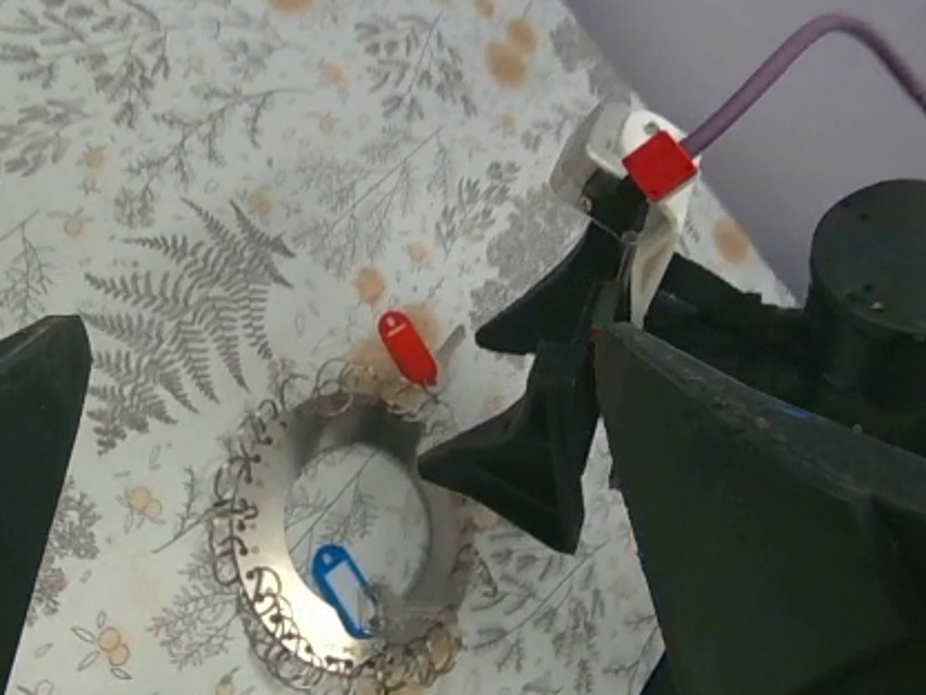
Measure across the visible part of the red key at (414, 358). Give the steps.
True size ≈ 5.0 cm
Endpoints: (384, 313), (432, 385)
Apparent size = √((432 − 384)² + (385 − 313)²) = 87 px
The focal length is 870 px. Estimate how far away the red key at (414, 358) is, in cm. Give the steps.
Depth = focal length × true size ÷ apparent size = 870 × 5.0 ÷ 87 = 50.0 cm
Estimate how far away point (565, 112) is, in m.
0.671
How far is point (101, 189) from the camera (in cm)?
46.0
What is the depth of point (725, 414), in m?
0.101
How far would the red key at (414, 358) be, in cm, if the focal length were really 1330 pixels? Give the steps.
Depth = focal length × true size ÷ apparent size = 1330 × 5.0 ÷ 87 = 76.4 cm
